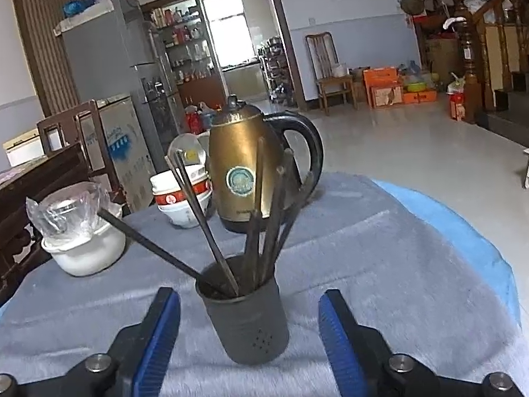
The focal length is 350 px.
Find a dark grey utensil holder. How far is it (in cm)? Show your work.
Location: (250, 324)
Opposite edges: (214, 326), (283, 308)
Size in pixels = sqrt((283 - 214)^2 + (326 - 308)^2) = 71 px
True size ≈ 7.3 cm
Depth = focal length * true size / size in pixels = 350 * 7.3 / 71 = 36.0 cm
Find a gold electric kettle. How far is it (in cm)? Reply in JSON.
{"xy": [241, 124], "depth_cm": 58.4}
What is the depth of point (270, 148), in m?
0.598
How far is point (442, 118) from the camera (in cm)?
303.0
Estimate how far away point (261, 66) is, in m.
4.798
